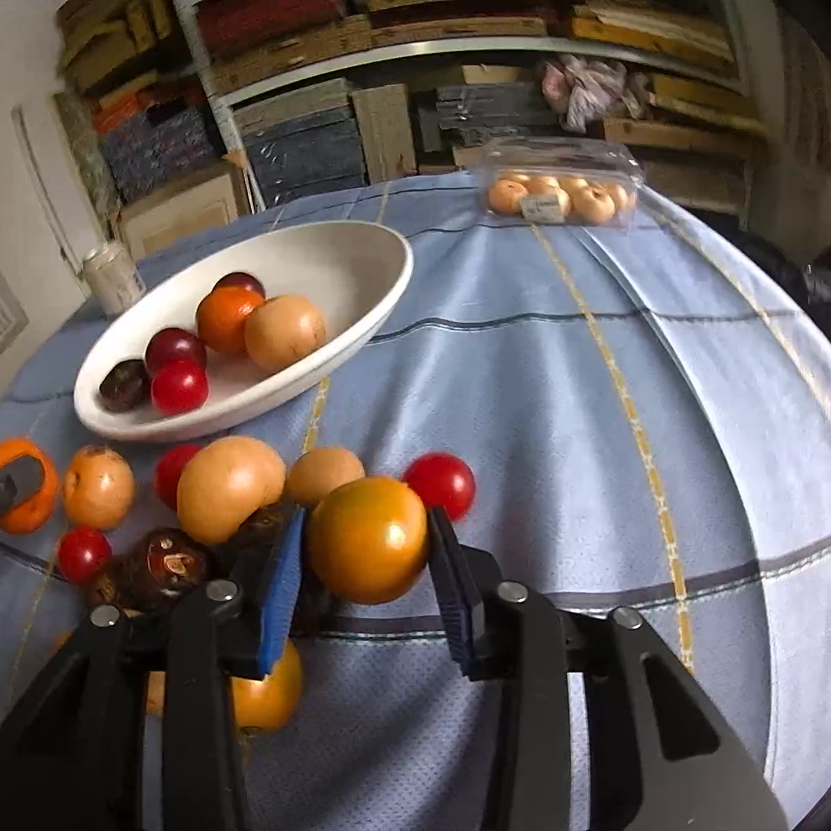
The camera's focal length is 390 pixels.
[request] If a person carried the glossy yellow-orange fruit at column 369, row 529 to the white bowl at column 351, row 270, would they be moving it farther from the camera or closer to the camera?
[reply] farther
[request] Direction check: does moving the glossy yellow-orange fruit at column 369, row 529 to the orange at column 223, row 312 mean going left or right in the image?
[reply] left
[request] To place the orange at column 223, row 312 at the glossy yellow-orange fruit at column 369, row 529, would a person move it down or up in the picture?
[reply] down
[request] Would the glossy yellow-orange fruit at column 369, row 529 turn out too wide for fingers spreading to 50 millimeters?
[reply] Nope.
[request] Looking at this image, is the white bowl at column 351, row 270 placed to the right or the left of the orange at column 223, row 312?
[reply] right
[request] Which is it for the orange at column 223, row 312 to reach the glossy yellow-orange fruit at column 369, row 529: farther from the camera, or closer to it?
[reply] closer
